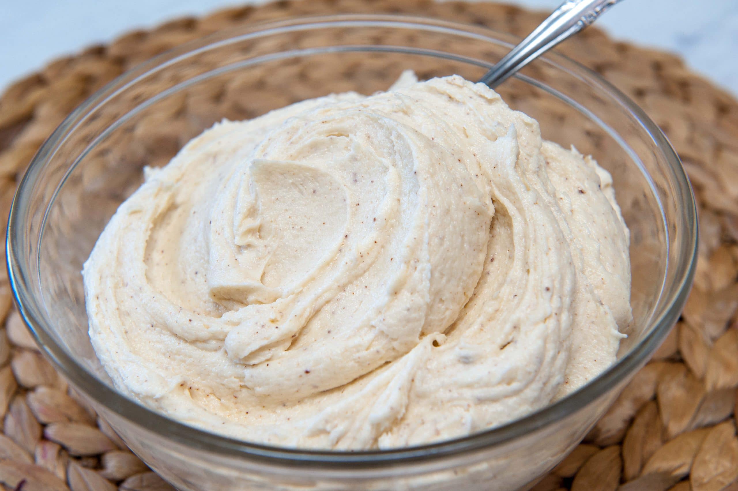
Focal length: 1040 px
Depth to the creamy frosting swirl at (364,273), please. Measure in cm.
Somewhere near 28.7cm.
